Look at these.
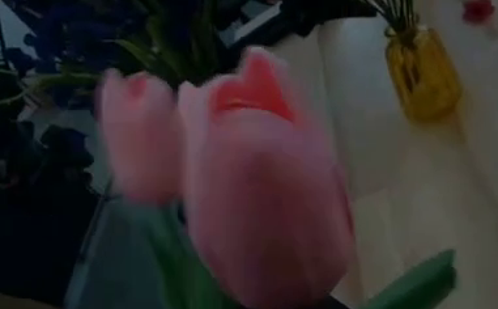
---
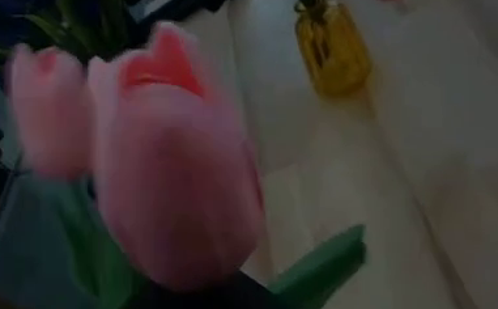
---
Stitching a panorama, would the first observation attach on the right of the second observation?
no

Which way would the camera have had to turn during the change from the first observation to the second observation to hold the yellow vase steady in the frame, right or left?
left

